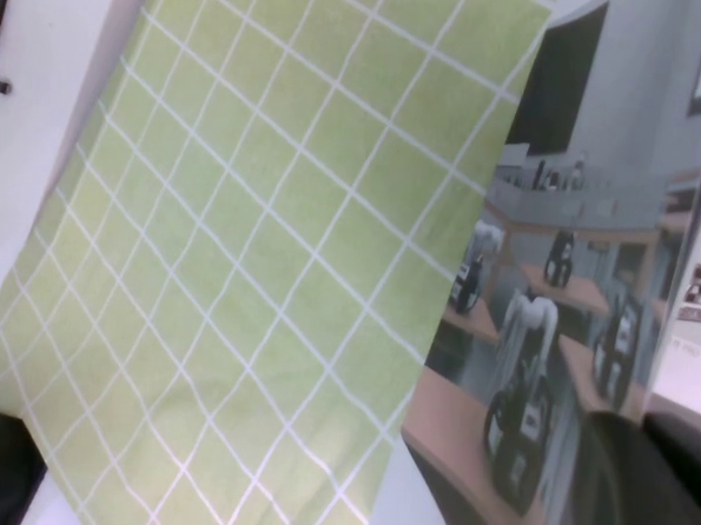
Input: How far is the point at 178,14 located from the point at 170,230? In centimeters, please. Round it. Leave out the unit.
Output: 15
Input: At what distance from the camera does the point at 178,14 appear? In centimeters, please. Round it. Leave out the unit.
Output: 50
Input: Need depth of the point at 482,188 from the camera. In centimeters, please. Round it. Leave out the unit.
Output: 33
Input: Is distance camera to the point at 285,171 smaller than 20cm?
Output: No.
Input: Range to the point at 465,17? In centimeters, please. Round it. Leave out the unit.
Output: 35
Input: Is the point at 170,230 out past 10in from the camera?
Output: Yes.
